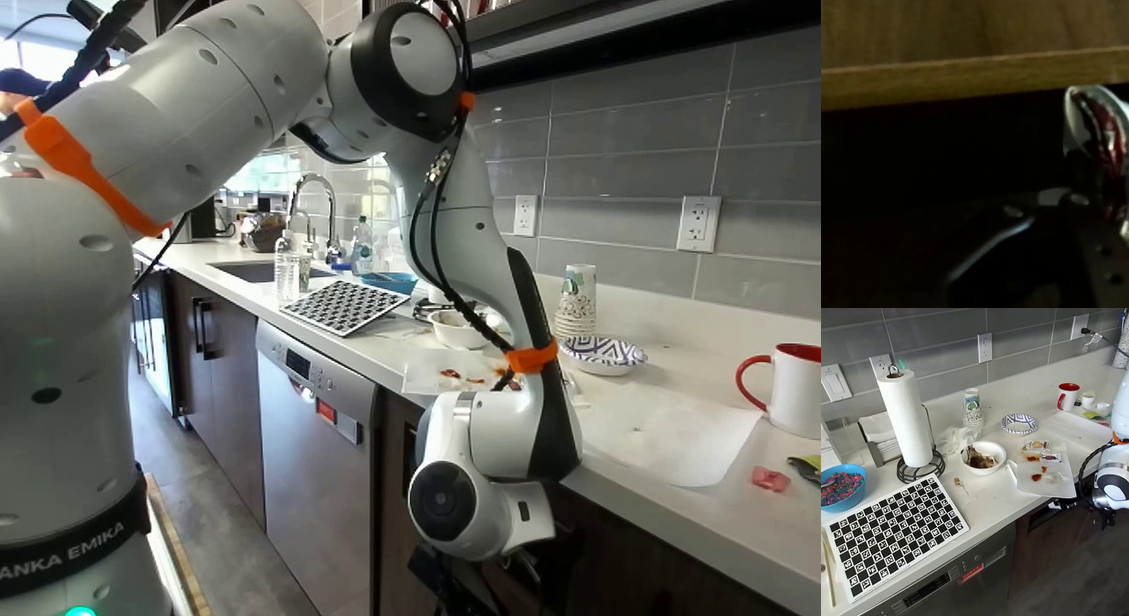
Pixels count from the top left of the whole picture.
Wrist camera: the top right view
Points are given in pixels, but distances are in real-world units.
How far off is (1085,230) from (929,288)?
0.123 feet

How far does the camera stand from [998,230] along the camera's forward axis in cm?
11.3

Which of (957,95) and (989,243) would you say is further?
(957,95)

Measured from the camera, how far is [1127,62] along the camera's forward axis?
0.417 feet

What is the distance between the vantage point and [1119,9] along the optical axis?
0.413 feet

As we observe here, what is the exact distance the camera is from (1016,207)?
120 millimetres

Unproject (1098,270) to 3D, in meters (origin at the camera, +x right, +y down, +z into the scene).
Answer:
(0.024, 0.023, 0.090)

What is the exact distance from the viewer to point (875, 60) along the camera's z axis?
113mm

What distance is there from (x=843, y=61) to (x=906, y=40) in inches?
0.62

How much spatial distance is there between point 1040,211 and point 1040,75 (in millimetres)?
38

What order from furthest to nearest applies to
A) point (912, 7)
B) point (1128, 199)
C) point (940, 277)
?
point (1128, 199)
point (912, 7)
point (940, 277)

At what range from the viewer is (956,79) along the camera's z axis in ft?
0.399

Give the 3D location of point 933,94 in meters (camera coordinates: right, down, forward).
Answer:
(-0.011, -0.016, 0.126)

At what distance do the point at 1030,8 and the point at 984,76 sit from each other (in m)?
0.023

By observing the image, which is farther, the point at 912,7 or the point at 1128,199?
the point at 1128,199

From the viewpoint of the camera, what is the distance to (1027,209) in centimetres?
12.0

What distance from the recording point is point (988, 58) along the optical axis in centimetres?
11.6
